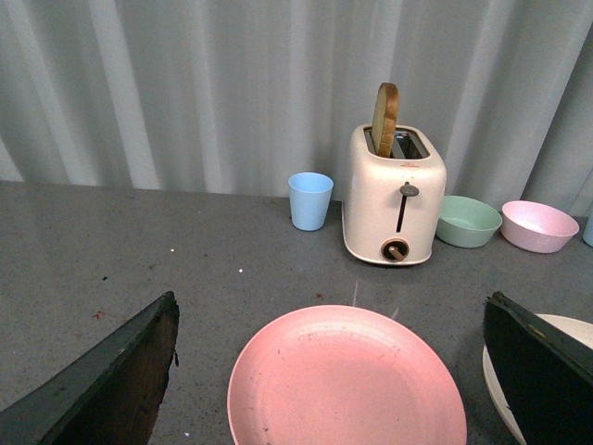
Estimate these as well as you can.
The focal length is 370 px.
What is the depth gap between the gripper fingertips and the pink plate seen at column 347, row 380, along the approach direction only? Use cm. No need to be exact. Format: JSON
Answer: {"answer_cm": 19}
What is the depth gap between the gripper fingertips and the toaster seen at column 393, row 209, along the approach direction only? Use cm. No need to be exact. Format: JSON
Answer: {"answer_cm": 38}
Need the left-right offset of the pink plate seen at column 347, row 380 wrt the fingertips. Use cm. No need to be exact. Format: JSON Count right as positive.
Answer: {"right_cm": 5}
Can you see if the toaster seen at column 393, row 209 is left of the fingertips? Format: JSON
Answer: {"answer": false}
